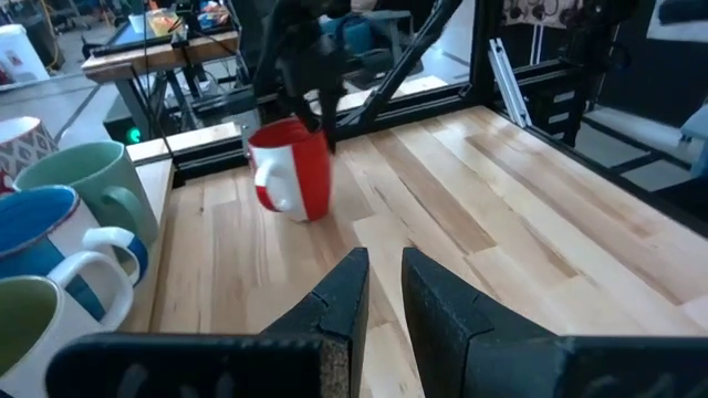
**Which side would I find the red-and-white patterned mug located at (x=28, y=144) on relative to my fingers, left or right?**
Left.

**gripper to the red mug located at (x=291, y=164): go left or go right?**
Left.

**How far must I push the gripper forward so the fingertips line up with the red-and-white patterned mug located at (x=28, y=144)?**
27.3 centimeters.

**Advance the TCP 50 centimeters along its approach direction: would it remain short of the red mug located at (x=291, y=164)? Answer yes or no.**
No.

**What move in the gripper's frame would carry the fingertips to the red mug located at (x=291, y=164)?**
Left 8.1 centimeters, down 3.7 centimeters, forward 27.8 centimeters.

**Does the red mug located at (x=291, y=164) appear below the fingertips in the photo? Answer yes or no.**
No.

